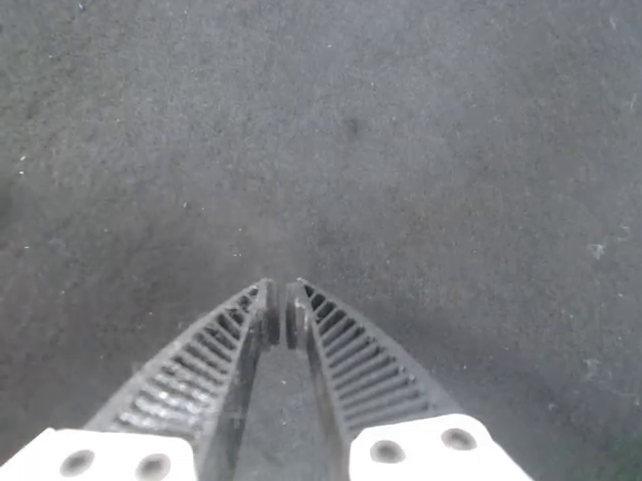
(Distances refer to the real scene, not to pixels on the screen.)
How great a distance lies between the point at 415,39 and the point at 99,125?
0.128 m

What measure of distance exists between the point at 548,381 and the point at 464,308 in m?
0.032

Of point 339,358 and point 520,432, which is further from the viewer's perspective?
point 520,432

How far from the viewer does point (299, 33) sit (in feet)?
0.591

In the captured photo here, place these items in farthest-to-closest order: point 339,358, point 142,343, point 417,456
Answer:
point 142,343 → point 339,358 → point 417,456

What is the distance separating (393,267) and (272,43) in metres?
0.101

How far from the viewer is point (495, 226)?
15.3cm

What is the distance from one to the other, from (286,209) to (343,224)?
21 mm

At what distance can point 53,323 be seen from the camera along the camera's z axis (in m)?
0.168

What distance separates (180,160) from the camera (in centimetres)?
17.5

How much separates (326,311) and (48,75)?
16.2cm

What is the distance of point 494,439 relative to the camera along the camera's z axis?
138 millimetres

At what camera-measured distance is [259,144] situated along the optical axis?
172 mm

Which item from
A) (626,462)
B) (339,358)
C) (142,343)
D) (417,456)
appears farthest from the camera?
(142,343)

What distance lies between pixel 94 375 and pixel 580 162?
7.21 inches

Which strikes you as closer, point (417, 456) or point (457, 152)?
point (417, 456)

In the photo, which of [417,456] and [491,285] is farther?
[491,285]

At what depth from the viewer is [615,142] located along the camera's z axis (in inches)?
6.01

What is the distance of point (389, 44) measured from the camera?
0.569ft

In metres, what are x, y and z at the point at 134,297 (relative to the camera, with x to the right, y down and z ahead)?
(-0.067, 0.021, 0.165)

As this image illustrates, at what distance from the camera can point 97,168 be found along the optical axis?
0.589ft

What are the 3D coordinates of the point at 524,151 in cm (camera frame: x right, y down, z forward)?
(7.1, -3.1, 15.7)

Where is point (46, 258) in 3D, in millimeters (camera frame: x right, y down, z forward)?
(-103, 7, 174)
